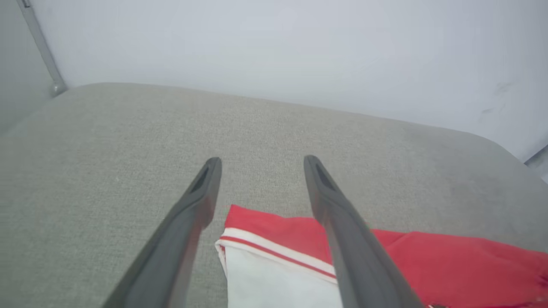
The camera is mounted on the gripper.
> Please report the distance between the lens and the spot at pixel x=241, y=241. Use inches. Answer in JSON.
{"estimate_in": 8.5}
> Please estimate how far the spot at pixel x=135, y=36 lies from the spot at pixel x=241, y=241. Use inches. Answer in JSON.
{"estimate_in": 22.5}
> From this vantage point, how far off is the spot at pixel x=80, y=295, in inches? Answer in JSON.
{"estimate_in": 6.4}
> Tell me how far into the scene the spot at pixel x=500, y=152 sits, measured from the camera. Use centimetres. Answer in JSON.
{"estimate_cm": 52.4}
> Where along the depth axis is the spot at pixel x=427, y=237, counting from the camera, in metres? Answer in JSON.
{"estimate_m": 0.251}
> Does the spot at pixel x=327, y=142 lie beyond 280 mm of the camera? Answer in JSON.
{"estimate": true}
